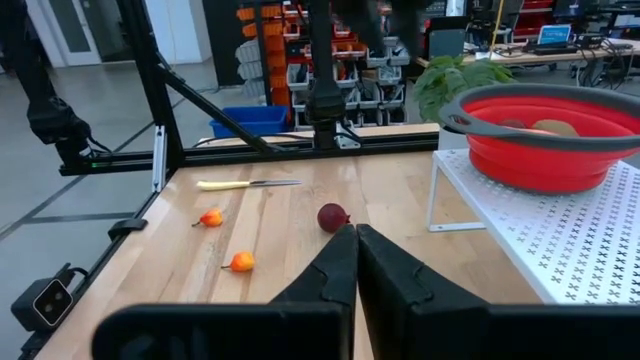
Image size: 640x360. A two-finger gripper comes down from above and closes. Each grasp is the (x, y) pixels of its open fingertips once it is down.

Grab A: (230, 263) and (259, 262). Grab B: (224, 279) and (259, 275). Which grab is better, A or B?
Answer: A

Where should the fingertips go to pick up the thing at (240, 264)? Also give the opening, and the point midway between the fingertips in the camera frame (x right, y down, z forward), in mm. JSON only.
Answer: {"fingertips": [[226, 269], [259, 264]], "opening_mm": 48, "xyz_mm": [-111, 123, 463]}

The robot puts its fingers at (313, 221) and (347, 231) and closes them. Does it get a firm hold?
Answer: Yes

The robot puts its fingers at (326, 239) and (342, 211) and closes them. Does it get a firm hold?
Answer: Yes

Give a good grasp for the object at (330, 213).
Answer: [[315, 230], [353, 219]]

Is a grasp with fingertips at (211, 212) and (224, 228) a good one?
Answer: Yes

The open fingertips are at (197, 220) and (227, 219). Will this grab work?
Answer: Yes

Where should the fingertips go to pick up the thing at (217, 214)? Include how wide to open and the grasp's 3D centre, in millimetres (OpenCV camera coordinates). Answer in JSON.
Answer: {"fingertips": [[197, 226], [225, 217]], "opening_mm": 50, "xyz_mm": [-191, 71, 564]}

